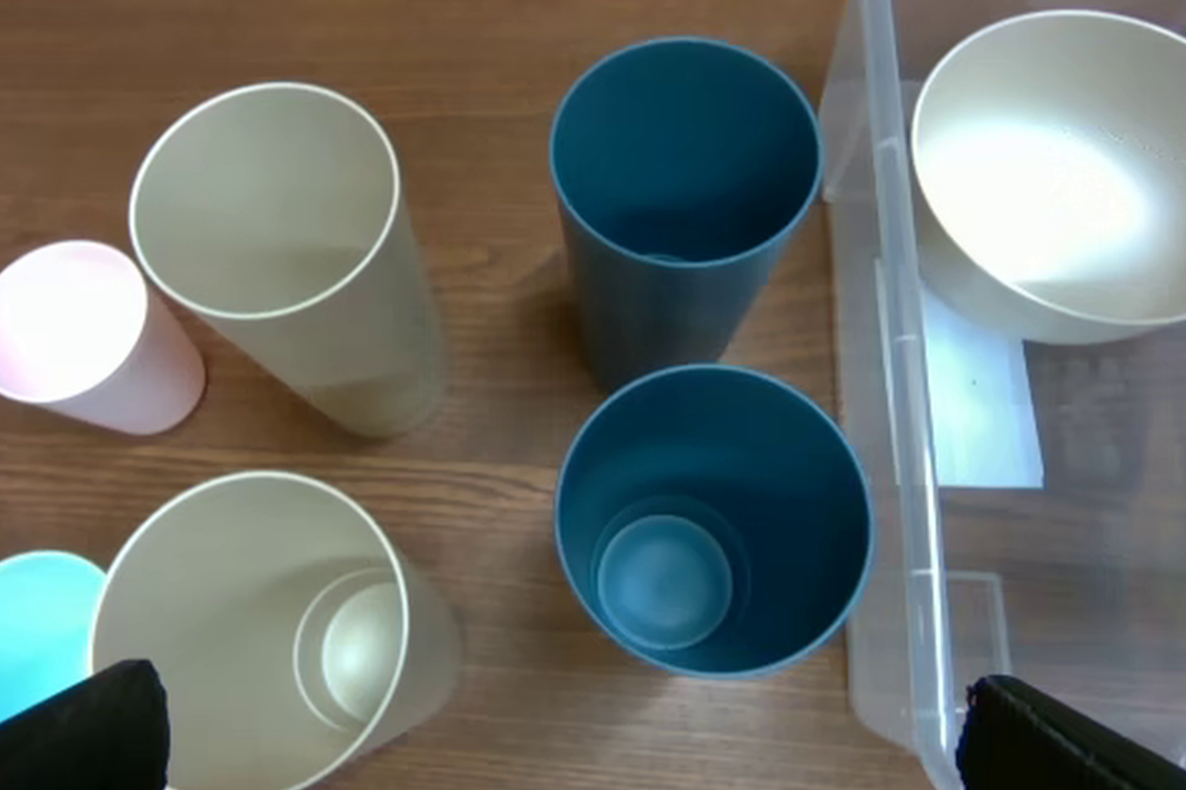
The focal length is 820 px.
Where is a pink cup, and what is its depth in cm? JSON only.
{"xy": [81, 348], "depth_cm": 36.6}
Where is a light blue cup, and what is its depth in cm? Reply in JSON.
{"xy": [8, 651], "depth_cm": 33.6}
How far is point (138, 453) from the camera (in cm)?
41.5
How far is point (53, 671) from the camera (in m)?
0.360
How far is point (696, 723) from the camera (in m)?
0.368
